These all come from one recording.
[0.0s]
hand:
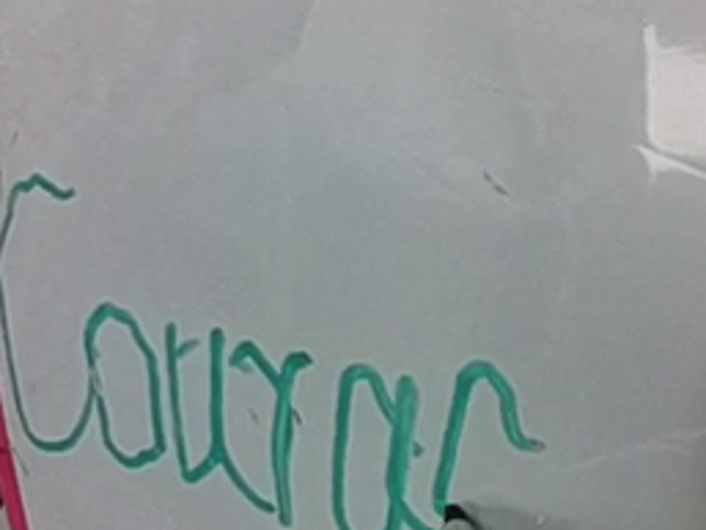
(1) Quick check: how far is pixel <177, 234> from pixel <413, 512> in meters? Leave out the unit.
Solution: 0.058
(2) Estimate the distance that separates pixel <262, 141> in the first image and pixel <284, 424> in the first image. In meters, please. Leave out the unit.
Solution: 0.045
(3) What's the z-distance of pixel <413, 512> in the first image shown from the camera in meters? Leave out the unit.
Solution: 0.141
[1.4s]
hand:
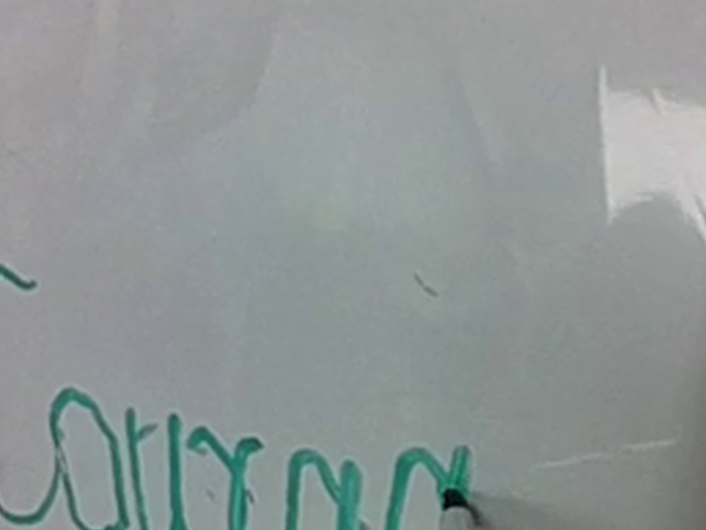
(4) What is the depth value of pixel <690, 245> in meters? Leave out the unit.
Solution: 0.110
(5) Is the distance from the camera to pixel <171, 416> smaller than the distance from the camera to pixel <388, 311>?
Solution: no
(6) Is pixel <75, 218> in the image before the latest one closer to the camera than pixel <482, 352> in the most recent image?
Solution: no
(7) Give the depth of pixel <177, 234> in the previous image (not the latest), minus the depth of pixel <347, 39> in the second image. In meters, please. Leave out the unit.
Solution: 0.025
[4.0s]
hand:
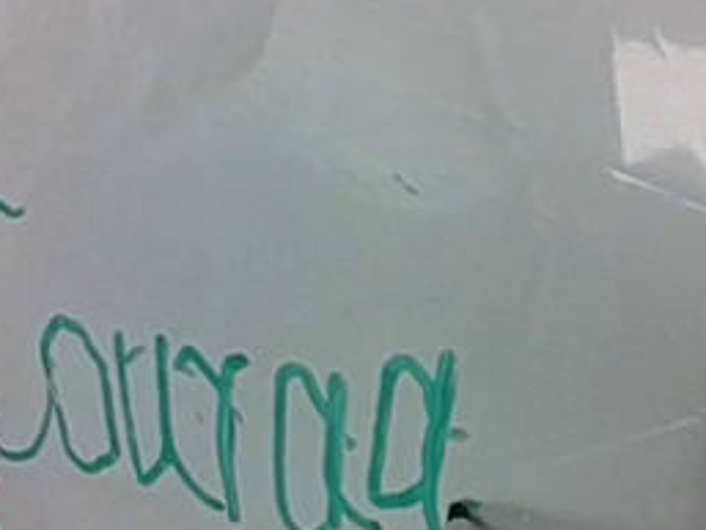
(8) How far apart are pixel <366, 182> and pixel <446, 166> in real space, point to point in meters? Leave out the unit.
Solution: 0.012
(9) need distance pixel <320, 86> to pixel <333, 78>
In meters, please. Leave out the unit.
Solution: 0.003
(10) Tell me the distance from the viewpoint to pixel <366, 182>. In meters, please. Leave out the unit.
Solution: 0.130
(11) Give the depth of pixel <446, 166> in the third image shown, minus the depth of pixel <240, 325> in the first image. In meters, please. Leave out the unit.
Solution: -0.027
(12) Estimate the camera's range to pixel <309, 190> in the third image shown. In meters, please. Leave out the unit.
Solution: 0.135
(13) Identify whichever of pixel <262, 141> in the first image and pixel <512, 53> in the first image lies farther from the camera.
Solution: pixel <262, 141> in the first image
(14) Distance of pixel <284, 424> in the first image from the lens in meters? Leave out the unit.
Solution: 0.150
